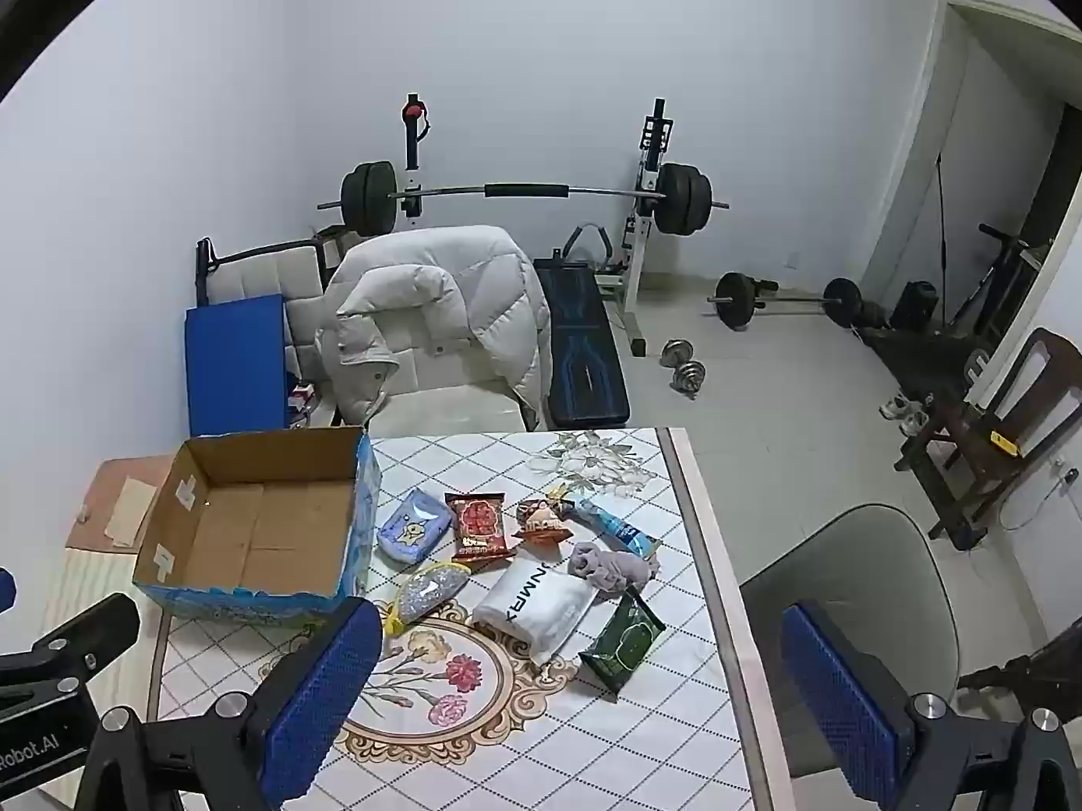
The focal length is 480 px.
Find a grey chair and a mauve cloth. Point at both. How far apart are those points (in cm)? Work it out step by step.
Grey chair: pixel (854, 604), depth ≈ 65.3 cm
Mauve cloth: pixel (609, 567), depth ≈ 65.0 cm
Offset in the image plane ≈ 40.5 cm
Depth offset = 65.3 - 65.0 = 0.3 cm
Distance = sqrt(offset in the image plane^2 + depth offset^2) = sqrt(40.5^2 + 0.3^2) = 40.5 cm
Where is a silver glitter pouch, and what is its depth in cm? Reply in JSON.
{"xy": [426, 590], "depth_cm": 59.0}
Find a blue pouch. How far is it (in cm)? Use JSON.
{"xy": [415, 531], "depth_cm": 65.2}
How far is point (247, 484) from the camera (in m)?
0.674
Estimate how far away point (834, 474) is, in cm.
184.1
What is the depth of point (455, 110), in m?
1.669
